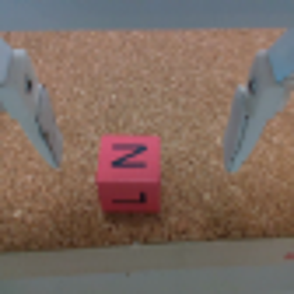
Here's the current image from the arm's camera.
[request] please estimate depth for the pink cube
a: 8in b: 11in
[reply] a
